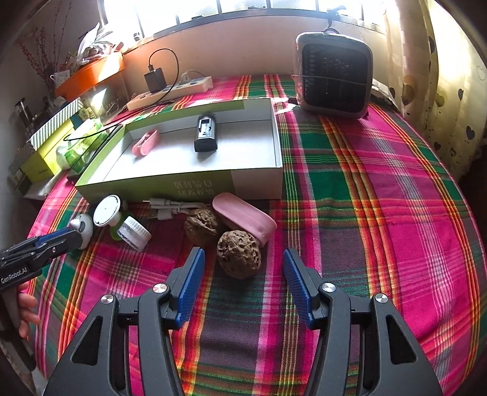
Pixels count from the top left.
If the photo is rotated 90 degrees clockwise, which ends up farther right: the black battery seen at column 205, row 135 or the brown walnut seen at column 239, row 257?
The black battery
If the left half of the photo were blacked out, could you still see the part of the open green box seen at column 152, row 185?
No
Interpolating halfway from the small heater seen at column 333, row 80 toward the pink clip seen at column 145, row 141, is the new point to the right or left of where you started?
Left
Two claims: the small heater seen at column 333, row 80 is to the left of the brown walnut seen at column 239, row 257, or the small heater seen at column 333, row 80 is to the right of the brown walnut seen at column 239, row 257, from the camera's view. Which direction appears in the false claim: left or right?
Left
